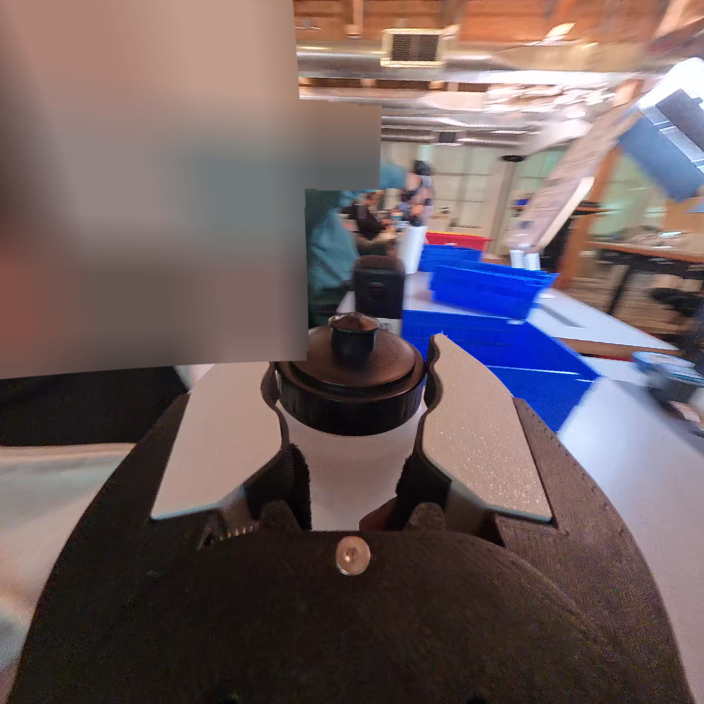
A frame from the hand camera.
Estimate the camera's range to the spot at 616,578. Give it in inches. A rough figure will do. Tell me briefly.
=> I'd say 2 inches.
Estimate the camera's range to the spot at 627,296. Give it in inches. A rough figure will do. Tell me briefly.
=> I'd say 139 inches.
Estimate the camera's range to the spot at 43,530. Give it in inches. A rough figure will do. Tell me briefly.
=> I'd say 6 inches.
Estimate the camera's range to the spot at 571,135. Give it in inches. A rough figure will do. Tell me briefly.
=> I'd say 194 inches.
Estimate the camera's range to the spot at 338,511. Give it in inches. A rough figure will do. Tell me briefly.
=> I'd say 11 inches.
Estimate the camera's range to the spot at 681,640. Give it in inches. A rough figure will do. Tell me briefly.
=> I'd say 9 inches.
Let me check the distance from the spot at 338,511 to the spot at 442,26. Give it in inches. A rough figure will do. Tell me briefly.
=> The distance is about 226 inches.
